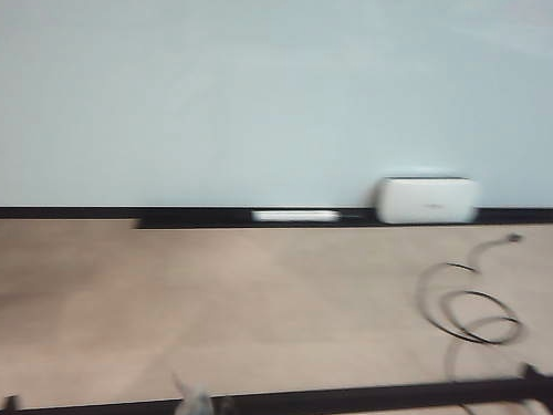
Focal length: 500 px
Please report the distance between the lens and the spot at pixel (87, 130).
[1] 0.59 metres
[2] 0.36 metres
1
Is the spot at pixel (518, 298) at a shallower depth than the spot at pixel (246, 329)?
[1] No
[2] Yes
1
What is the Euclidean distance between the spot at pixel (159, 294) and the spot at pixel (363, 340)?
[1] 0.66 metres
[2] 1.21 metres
1
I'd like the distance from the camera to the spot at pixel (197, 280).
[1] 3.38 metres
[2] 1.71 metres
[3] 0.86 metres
2
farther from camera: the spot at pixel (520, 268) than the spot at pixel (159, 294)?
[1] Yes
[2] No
1
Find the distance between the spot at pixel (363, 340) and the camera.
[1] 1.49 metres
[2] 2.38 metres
1
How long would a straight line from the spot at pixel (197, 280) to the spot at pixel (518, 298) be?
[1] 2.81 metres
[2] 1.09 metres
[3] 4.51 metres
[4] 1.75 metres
2
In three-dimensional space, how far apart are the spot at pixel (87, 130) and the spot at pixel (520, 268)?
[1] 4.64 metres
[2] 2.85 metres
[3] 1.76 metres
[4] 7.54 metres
3
